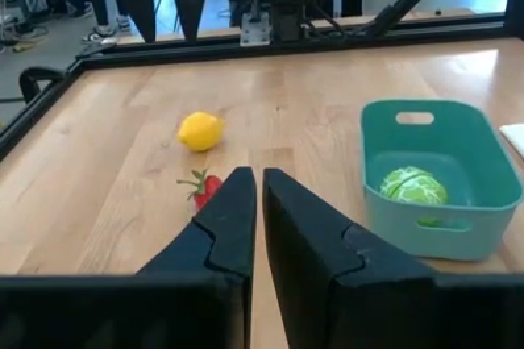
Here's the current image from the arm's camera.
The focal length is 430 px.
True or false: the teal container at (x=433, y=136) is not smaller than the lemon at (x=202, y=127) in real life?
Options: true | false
true
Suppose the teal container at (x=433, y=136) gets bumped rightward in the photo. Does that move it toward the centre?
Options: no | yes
no
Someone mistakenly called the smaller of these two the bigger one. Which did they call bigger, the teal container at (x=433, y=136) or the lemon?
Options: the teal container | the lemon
the lemon
